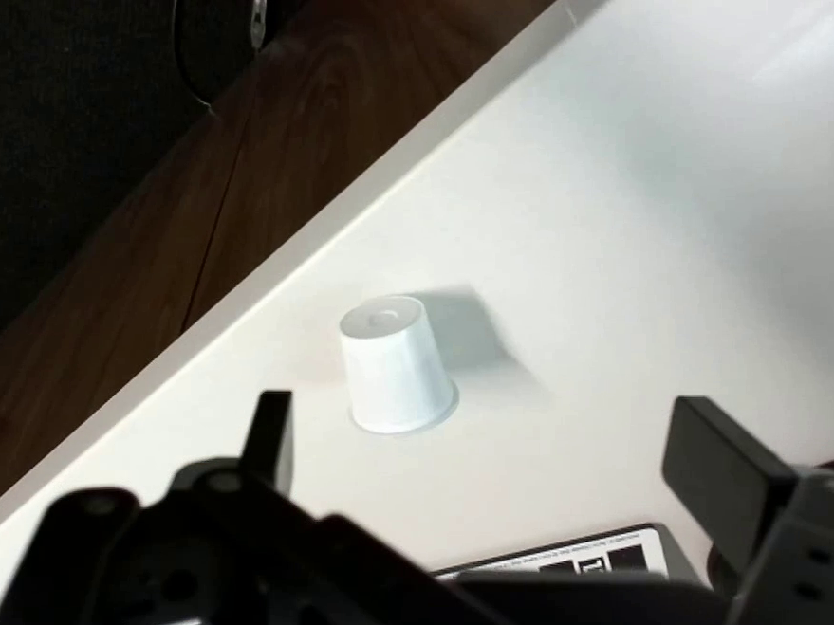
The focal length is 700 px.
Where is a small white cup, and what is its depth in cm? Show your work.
Location: (403, 390)
Edges: (388, 297), (408, 431)
Span in pixels = sqrt((408 - 388)^2 + (431 - 297)^2) = 135 px
Physical span ≈ 6.0 cm
Depth = focal length * physical span / span in pixels = 700 * 6.0 / 135 = 31.1 cm
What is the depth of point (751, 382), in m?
0.343
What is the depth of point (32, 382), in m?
0.690
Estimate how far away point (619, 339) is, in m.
0.326
